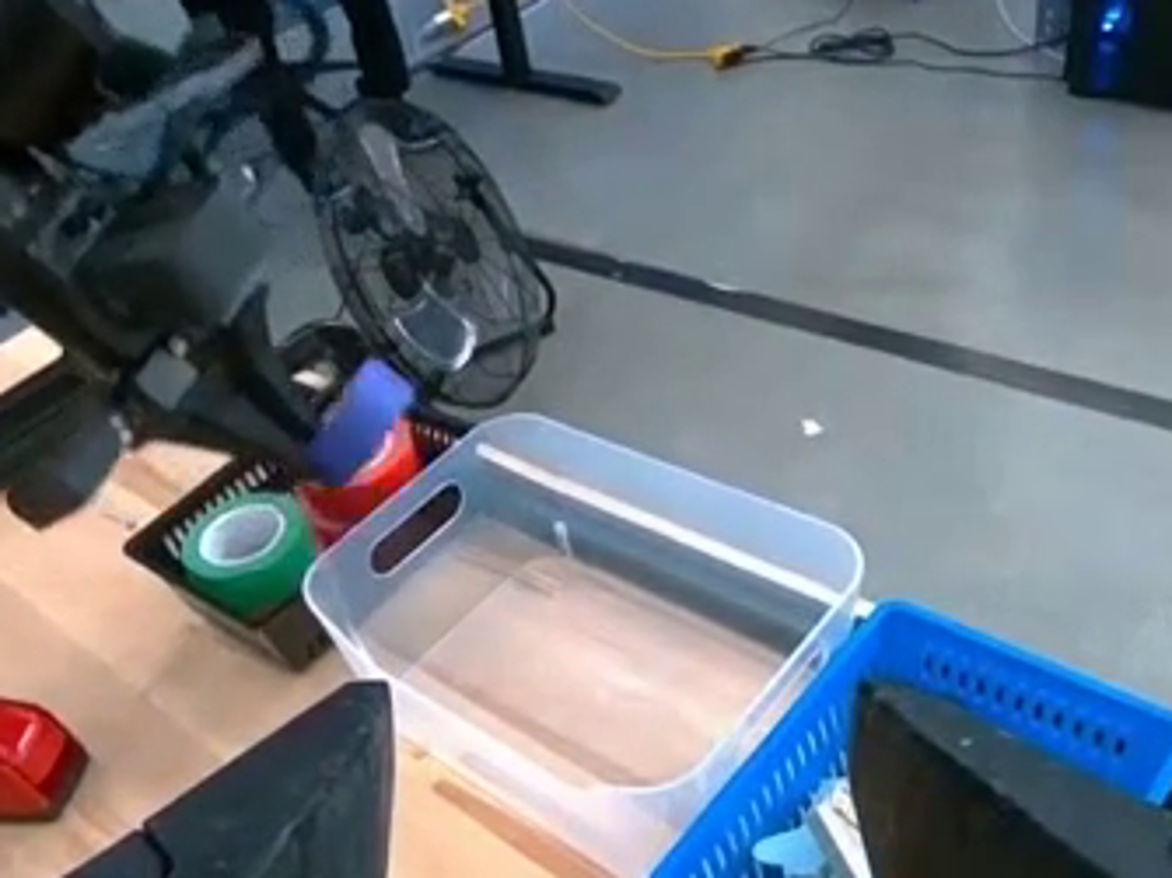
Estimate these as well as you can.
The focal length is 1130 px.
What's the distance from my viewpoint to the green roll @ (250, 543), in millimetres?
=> It's 547 millimetres away.
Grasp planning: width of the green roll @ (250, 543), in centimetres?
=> The green roll @ (250, 543): about 6 centimetres.
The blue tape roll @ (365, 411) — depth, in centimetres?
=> Approximately 52 centimetres.
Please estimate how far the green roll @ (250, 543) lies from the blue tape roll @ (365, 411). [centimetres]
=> ~9 centimetres
